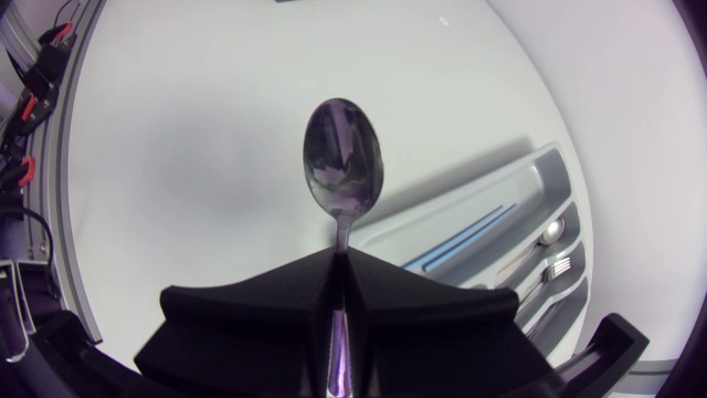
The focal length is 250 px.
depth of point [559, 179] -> 10.8 in
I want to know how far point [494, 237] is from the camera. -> 10.3 in
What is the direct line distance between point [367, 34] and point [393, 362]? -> 13.9 in
